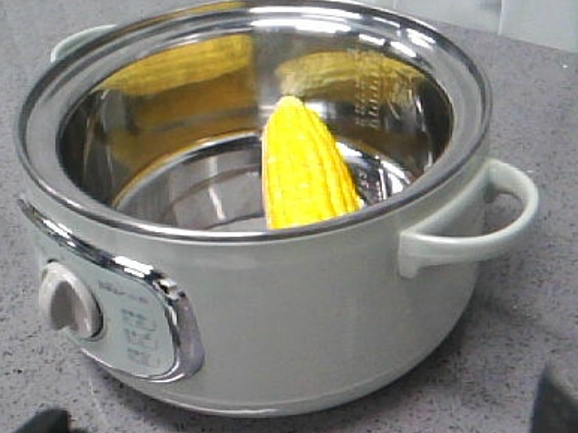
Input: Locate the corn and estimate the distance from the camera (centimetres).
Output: (306,171), 39.4 cm
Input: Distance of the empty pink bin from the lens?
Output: This photo doesn't show any empty pink bin.
